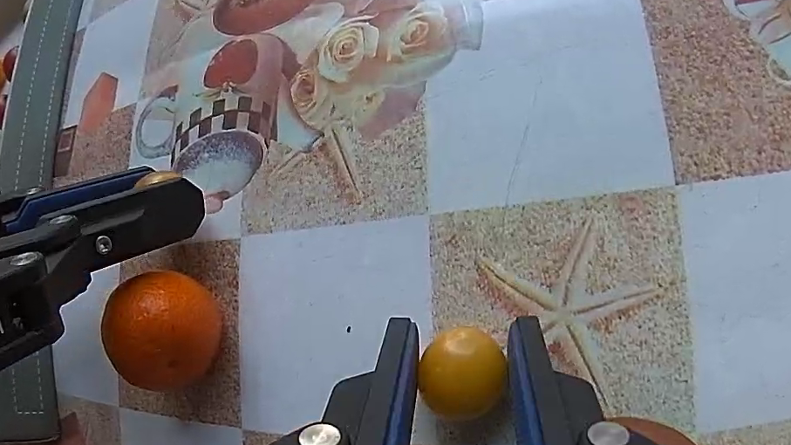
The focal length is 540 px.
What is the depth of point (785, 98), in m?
0.123
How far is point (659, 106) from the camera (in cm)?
13.3
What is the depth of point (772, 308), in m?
0.114
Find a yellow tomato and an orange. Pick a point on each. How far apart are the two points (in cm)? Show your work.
Yellow tomato: pixel (460, 374), depth ≈ 11.4 cm
Orange: pixel (160, 327), depth ≈ 12.9 cm
Offset across the image ≈ 8.3 cm
Depth offset = 12.9 - 11.4 = 1.5 cm
Distance = √(offset across the image² + depth offset²) = √(8.3² + 1.5²) = 8.4 cm
